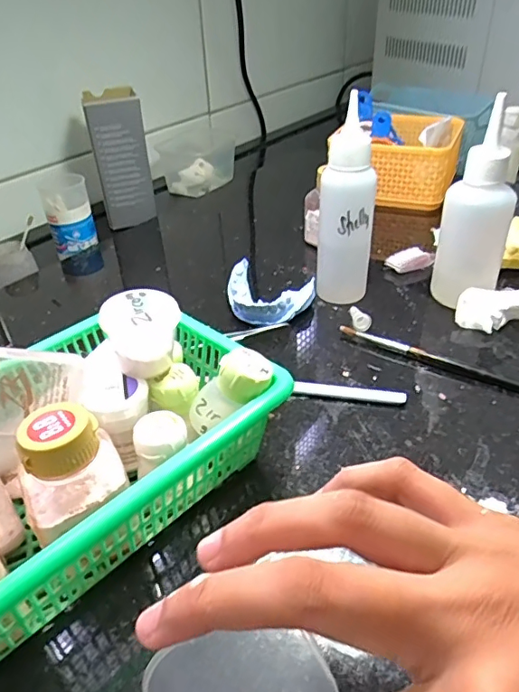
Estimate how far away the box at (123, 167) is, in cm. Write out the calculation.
Endpoints: (108, 88), (131, 227)
Real size ≈ 15.5 cm
Size in the image = √((131 − 108)² + (227 − 88)²) = 141 px
Focal length ≈ 520 px
Distance = focal length × real size ÷ size in the image = 520 × 15.5 ÷ 141 = 57.2 cm
